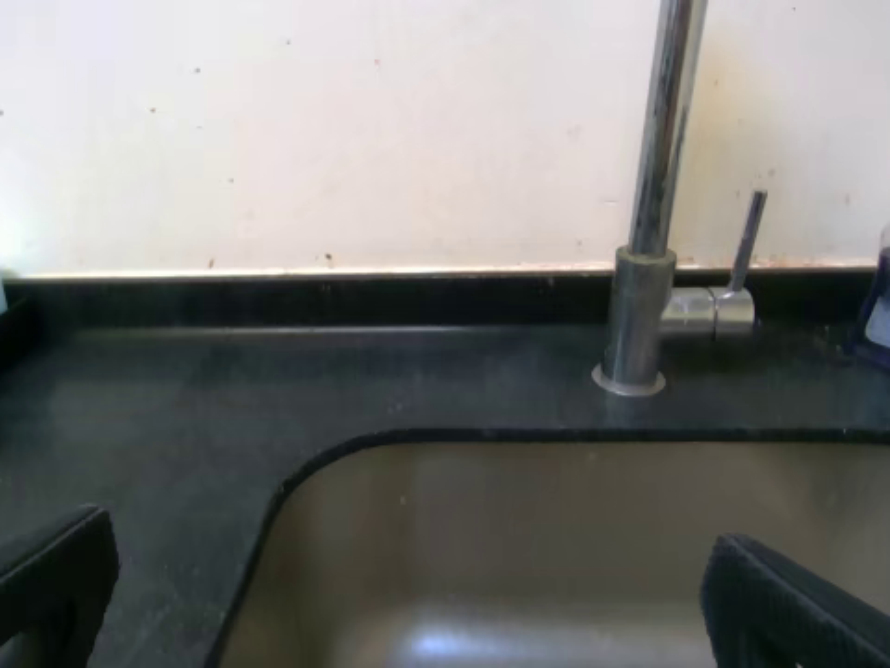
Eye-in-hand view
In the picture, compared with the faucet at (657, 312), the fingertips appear lower.
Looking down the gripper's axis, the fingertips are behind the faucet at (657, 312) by 28 centimetres.
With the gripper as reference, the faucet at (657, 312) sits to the right.
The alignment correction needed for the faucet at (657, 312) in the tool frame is 15 centimetres to the right and 9 centimetres down.
